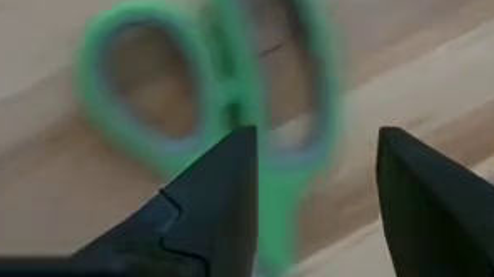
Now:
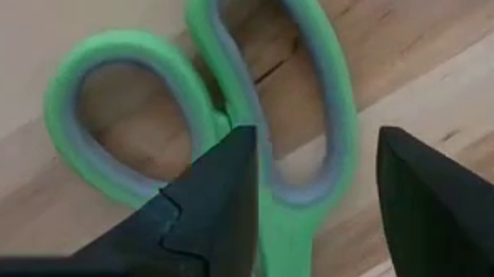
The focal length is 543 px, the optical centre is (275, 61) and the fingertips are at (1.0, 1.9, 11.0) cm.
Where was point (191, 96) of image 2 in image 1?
[202, 66]
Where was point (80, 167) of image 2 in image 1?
[98, 119]
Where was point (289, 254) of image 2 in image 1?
[279, 212]
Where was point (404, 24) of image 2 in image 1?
[385, 21]
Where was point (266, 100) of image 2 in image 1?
[267, 75]
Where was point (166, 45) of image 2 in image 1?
[188, 14]
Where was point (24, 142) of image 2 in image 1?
[55, 86]
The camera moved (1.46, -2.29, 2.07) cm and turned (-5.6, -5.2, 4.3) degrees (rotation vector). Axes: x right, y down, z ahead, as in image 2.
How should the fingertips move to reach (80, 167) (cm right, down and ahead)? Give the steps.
Same point in image 1: (98, 119)
Lens distortion: small
Without the rotation = (98, 119) rotated by (5.6, 5.2, -4.3) degrees = (155, 76)
Disparity in y = 76 − 167 = -91 px
Pixels from centre = 76 − 61 = 15 px
Depth = (focal length × move down − pixels from centre × move ahead) ÷ disparity = (543 × (-2.29) − 15 × 2.07) ÷ (-91) = (-1243.47 − 31.05) ÷ (-91) = -1274.52 ÷ (-91) = 14.0 cm
Right of the camera = (x − centre x) × depth ÷ focal length = (80 − 275) × 14.0 ÷ 543 = -5.0 cm
Down from the camera = (y − centre y) × depth ÷ focal length = (167 − 61) × 14.0 ÷ 543 = 2.7 cm
From the fingertips = (right, down, depth) − fingertips = (-5.0, 2.7, 14.0) − (1.0, 1.9, 11.0) = (-6.0, 0.8, 3.0) cm
Between the fingers? no
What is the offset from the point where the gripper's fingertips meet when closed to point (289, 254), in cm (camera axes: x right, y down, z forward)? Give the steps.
Same point in image 1: (279, 212)
Lens distortion: small
Without the rotation = (279, 212) rotated by (5.6, 5.2, -4.3) degrees = (337, 154)
Disparity in y = 154 − 254 = -100 px
Pixels from centre = 154 − 61 = 93 px
Depth = (focal length × move down − pixels from centre × move ahead) ÷ disparity = (543 × (-2.29) − 93 × 2.07) ÷ (-100) = (-1243.47 − 192.51) ÷ (-100) = -1435.98 ÷ (-100) = 14.4 cm
Right of the camera = (x − centre x) × depth ÷ focal length = (289 − 275) × 14.4 ÷ 543 = 0.4 cm
Down from the camera = (y − centre y) × depth ÷ focal length = (254 − 61) × 14.4 ÷ 543 = 5.1 cm
From the fingertips = (right, down, depth) − fingertips = (0.4, 5.1, 14.4) − (1.0, 1.9, 11.0) = (-0.6, 3.2, 3.4) cm
Between the fingers? no
